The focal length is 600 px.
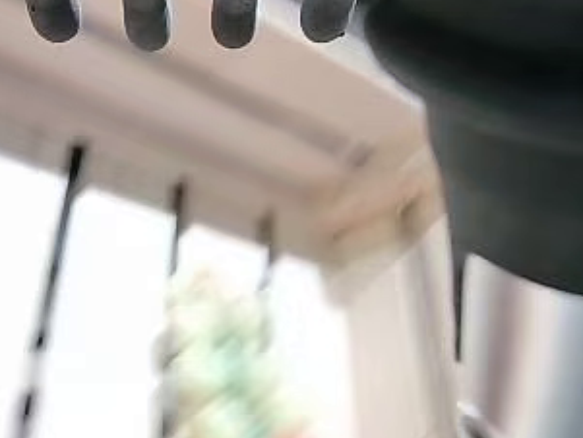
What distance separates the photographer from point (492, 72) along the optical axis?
2.37 inches

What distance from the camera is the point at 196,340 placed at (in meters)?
0.346

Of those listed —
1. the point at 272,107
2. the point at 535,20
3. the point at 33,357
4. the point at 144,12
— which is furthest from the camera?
the point at 272,107

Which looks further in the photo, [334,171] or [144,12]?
[334,171]

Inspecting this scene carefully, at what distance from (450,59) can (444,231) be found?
0.373 meters

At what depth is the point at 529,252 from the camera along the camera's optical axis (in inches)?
2.84

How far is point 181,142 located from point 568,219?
0.349 metres

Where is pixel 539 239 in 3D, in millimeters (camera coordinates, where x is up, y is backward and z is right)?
(-2, -71, 26)

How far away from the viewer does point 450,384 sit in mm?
390

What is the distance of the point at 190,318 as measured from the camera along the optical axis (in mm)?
356

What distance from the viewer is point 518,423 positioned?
8.5 centimetres

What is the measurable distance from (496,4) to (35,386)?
0.954 ft

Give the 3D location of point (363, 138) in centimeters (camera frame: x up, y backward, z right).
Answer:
(5.2, -40.2, 4.4)

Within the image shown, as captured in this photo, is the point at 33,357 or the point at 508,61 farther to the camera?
the point at 33,357

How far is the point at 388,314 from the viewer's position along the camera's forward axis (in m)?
0.441

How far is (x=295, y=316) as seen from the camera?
1.421ft

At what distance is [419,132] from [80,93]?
213 millimetres

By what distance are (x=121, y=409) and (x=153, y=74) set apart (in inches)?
7.44

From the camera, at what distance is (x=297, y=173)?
0.437m

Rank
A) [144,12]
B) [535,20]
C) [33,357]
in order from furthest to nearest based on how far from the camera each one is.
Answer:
[33,357] > [144,12] > [535,20]

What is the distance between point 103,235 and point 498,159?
1.008 feet

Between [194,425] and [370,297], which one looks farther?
[370,297]

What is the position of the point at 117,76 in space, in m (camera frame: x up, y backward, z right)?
(0.086, -0.352, -0.106)
